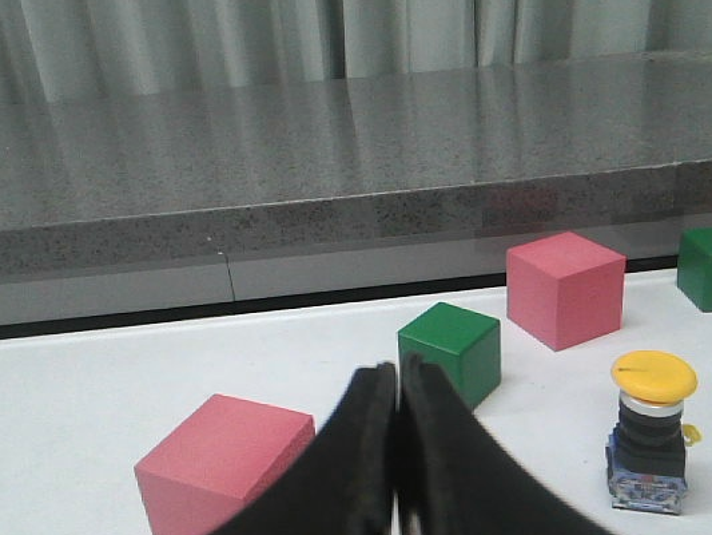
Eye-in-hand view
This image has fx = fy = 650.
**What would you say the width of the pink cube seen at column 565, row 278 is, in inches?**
Close to 3.2 inches.

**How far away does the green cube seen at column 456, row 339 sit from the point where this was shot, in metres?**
0.404 metres from the camera.

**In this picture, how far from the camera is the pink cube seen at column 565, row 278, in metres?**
It's about 0.448 metres away.

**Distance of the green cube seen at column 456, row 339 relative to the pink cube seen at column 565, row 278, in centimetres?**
It comes to 9.7 centimetres.

